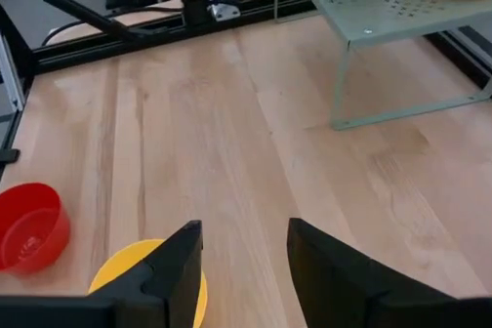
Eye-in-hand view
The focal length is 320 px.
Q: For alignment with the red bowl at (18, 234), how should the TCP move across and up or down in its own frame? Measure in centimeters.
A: In the tool frame, pointing the fingers straight at the red bowl at (18, 234) calls for a shift of 26.9 cm to the left and 16.3 cm down.
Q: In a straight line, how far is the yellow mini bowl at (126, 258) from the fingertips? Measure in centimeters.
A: It's 25.4 cm.
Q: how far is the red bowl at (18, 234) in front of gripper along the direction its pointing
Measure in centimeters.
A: Approx. 26.9 cm.
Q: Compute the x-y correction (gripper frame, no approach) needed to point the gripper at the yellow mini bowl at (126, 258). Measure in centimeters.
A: Shift 10.0 cm to the left and 14.1 cm down.
